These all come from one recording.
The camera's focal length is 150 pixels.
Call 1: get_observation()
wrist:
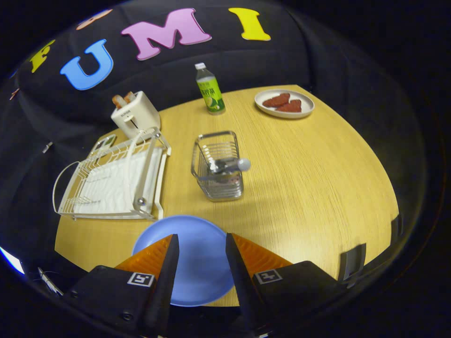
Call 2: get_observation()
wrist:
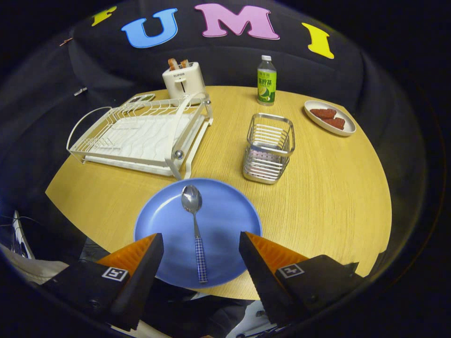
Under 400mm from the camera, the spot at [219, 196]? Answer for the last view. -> yes
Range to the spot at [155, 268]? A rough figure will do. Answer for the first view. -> 72mm or so.
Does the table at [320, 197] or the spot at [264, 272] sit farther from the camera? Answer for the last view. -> The more distant is the table at [320, 197].
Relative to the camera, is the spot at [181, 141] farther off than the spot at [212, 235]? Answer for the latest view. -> yes
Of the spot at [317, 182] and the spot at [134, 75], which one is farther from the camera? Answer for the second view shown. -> The spot at [134, 75] is more distant.
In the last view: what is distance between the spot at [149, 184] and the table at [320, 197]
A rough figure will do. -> I get 329mm.
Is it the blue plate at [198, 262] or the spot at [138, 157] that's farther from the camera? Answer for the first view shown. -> The farther one is the spot at [138, 157].
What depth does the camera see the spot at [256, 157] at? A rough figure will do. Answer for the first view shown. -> Depth: 327mm.
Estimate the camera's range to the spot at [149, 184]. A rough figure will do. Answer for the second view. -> 281mm.
